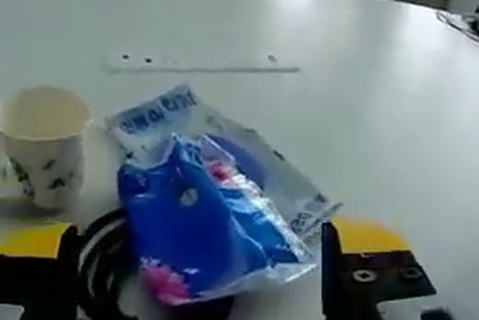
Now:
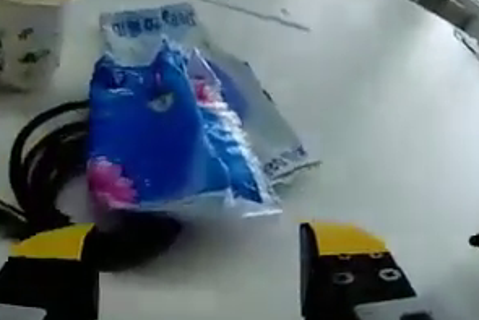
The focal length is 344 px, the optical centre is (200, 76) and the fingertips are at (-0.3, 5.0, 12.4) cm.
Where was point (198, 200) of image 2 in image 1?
[244, 281]
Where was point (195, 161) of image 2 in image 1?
[232, 248]
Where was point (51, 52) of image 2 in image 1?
[75, 174]
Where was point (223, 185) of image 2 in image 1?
[262, 263]
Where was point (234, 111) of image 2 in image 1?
[252, 180]
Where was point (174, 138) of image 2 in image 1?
[206, 227]
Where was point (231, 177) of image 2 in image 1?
[266, 249]
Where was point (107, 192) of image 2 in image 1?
[165, 292]
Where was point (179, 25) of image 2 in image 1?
[181, 108]
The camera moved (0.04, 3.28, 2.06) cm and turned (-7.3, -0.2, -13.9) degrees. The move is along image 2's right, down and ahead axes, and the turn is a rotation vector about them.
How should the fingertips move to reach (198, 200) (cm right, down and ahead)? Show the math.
Same point in image 1: (244, 281)
Lens distortion: too large to triangulate
Depth by eye: about 14.5 cm
Right of the camera: about -0.1 cm
Down from the camera: about 5.5 cm
Offset = (right, down, depth) - fingertips = (-0.1, 5.5, 14.5) - (-0.3, 5.0, 12.4) = (0.2, 0.5, 2.1) cm
If I closed now, would that point be between the fingertips? no
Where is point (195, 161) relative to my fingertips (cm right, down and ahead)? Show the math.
Same point in image 1: (232, 248)
Lens distortion: too large to triangulate
Depth by eye: about 16.3 cm
Right of the camera = (x - centre x) * depth / focal length = (195 - 200) * 16.3 / 344 = -0.2 cm
Down from the camera = (y - centre y) * depth / focal length = (161 - 76) * 16.3 / 344 = 4.0 cm
Offset = (right, down, depth) - fingertips = (-0.2, 4.0, 16.3) - (-0.3, 5.0, 12.4) = (0.1, -1.0, 3.9) cm
If I closed now, would that point be between the fingertips? no
